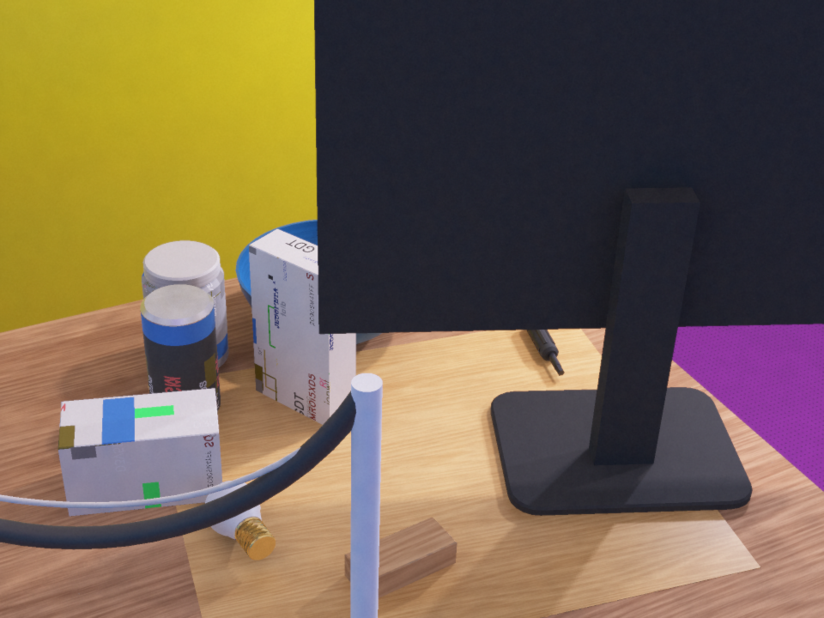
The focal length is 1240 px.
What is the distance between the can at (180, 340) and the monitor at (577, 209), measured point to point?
37.3 centimetres
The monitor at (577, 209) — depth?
100.9 centimetres
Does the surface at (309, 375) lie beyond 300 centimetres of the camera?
No
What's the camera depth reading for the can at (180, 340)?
111.4 centimetres
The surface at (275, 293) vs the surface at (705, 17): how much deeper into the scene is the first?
21.1 centimetres
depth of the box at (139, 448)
104.0 centimetres
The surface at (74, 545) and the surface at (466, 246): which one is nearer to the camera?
The surface at (74, 545)
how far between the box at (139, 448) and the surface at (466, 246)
32.1 centimetres
